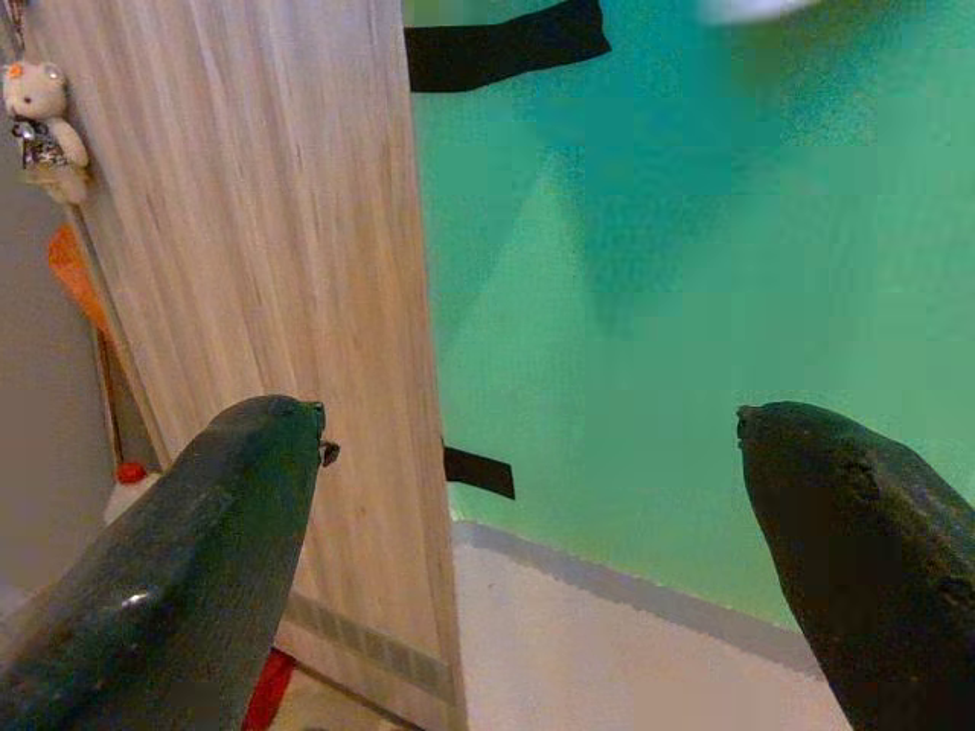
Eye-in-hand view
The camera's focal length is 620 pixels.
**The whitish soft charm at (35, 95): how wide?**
4.9 cm

